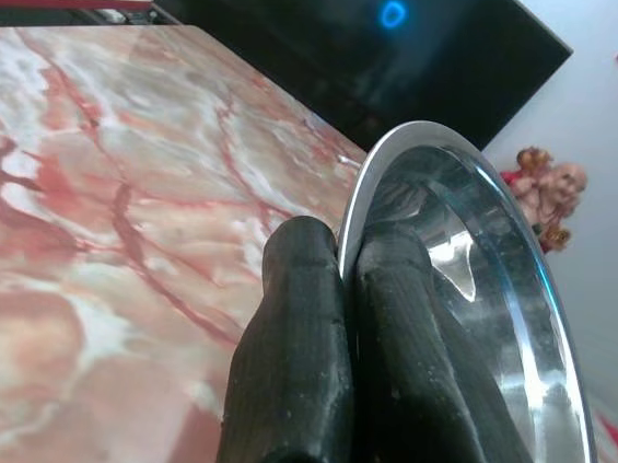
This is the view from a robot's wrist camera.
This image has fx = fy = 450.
- nearest to cam (the point at (444, 151)|the point at (196, 312)): The point at (444, 151)
- the point at (444, 151) to the point at (196, 312) straight line: 8 in
- relative depth the point at (252, 153) wrt the point at (49, 186): 10 in
